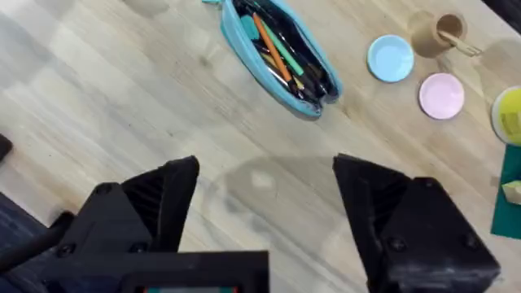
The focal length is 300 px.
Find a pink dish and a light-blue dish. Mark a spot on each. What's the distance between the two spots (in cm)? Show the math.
Pink dish: at (442, 92), depth ≈ 51.3 cm
Light-blue dish: at (389, 54), depth ≈ 50.6 cm
Offset in the image plane ≈ 11.4 cm
Depth offset = 51.3 - 50.6 = 0.7 cm
Total distance = sqrt(offset in the image plane^2 + depth offset^2) = sqrt(11.4^2 + 0.7^2) = 11.4 cm
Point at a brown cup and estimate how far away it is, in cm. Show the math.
Location: (429, 45)
Edge pixels: (429, 18), (447, 49)
Size in the image = sqrt((447 - 429)^2 + (49 - 18)^2) = 36 px
Physical size ≈ 5.7 cm
Distance from the camera = focal length * physical size / size in the image = 300 * 5.7 / 36 = 47.5 cm
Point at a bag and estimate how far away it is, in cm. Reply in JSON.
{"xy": [319, 76], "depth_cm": 46.2}
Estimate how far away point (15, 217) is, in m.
1.247
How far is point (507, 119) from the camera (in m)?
0.490
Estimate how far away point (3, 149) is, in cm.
46.3
